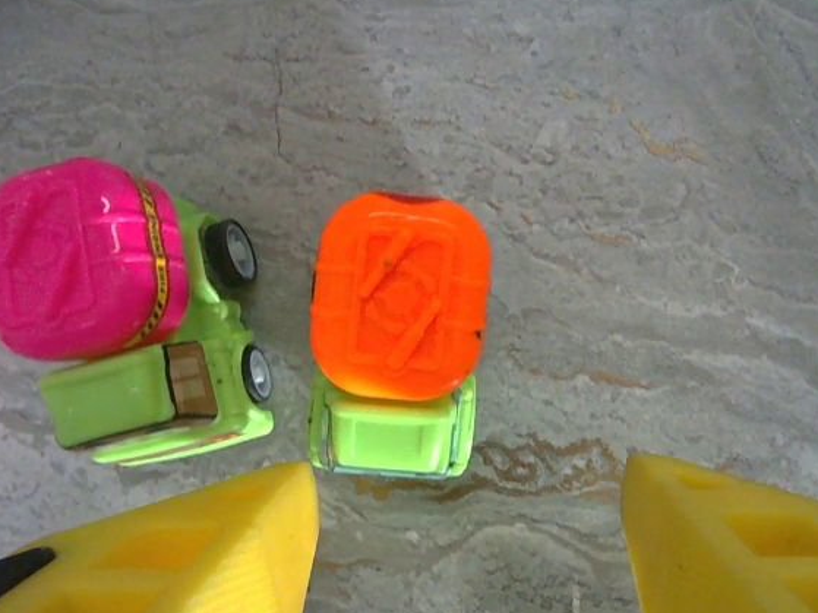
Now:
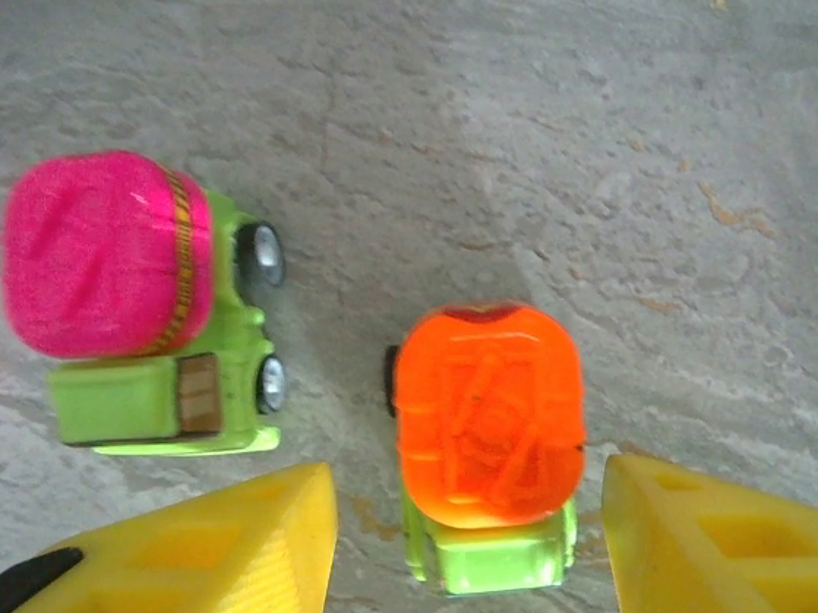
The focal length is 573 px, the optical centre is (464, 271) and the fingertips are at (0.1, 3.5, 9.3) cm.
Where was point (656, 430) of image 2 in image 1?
[623, 357]
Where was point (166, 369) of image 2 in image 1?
[153, 356]
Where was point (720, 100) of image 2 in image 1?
[639, 43]
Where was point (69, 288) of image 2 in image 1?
[49, 289]
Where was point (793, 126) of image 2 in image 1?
[708, 60]
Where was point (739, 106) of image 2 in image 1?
[657, 47]
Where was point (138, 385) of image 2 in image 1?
[128, 373]
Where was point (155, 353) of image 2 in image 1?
[141, 344]
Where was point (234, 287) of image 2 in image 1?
[209, 281]
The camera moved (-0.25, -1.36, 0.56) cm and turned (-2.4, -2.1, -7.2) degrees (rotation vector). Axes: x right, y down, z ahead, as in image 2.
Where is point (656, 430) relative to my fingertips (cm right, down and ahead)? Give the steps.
Match in image 1: (623, 357)
Lens distortion: small
Without the rotation = (623, 357) rotated by (2.4, 2.1, 7.2) degrees = (634, 354)
Shift in y = 354 - 430 = -76 px
Pixels from centre = 354 - 271 = 83 px
Depth = (focal length × move down - pixels from centre × move ahead) / shift = (573 × (-1.36) - 83 × 0.56) / (-76) = (-779.28 - 46.48) / (-76) = -825.76 / (-76) = 10.9 cm
Right of the camera = (x - centre x) × depth / focal length = (656 - 464) × 10.9 / 573 = 3.7 cm
Down from the camera = (y - centre y) × depth / focal length = (430 - 271) × 10.9 / 573 = 3.0 cm
From the fingertips = (right, down, depth) - fingertips = (3.7, 3.0, 10.9) - (0.1, 3.5, 9.3) = (3.6, -0.5, 1.6) cm
Between the fingers? no
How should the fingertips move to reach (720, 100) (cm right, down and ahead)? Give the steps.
Match in image 1: (639, 43)
Lens distortion: small
Without the rotation = (639, 43) rotated by (2.4, 2.1, 7.2) degrees = (695, 38)
Shift in y = 38 - 100 = -62 px
Pixels from centre = 38 - 271 = -233 px
Depth = (focal length × move down - pixels from centre × move ahead) / shift = (573 × (-1.36) - (-233) × 0.56) / (-62) = (-779.28 - (-130.48)) / (-62) = -648.8 / (-62) = 10.5 cm
Right of the camera = (x - centre x) × depth / focal length = (720 - 464) × 10.5 / 573 = 4.7 cm
Down from the camera = (y - centre y) × depth / focal length = (100 - 271) × 10.5 / 573 = -3.1 cm
From the fingertips = (right, down, depth) - fingertips = (4.7, -3.1, 10.5) - (0.1, 3.5, 9.3) = (4.6, -6.6, 1.2) cm
Between the fingers? no
